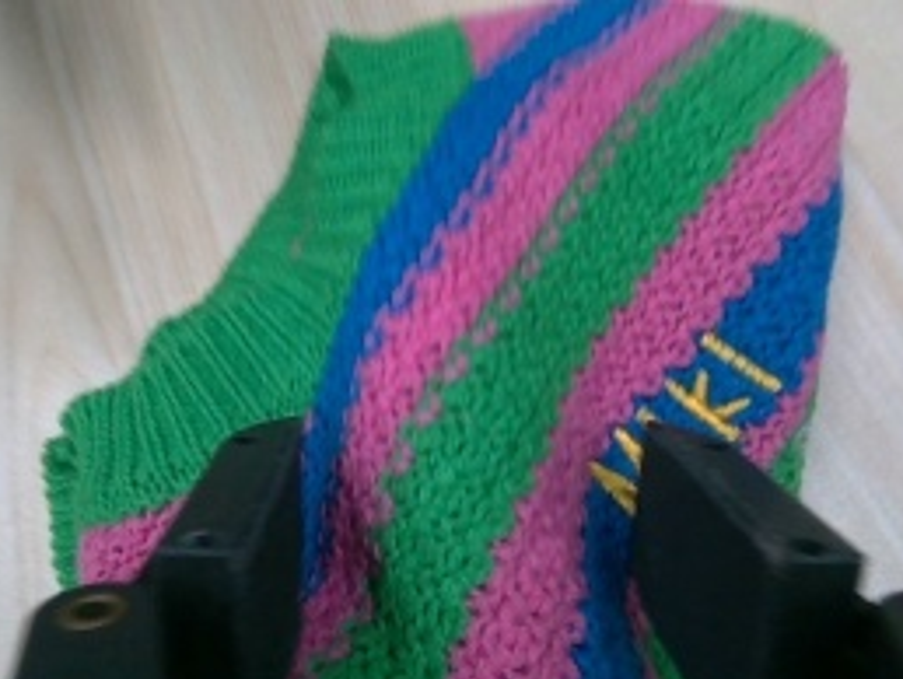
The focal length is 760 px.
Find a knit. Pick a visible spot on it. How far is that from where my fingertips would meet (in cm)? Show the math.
Where the fingertips would meet: pixel (454, 464), depth ~ 11.2 cm
Knit: pixel (533, 267), depth ~ 9.8 cm
Forward = object depth - fingertip depth = 9.8 - 11.2 = -1.4 cm
Right of the fingertips ~ 0.9 cm
Down from the fingertips ~ -2.6 cm
Distance = sqrt(forward**2 + right**2 + down**2) = sqrt((-1.4)**2 + 0.9**2 + (-2.6)**2) = 3.1 cm
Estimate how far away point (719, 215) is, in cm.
10.5
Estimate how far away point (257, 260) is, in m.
0.139
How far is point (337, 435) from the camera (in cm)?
9.3
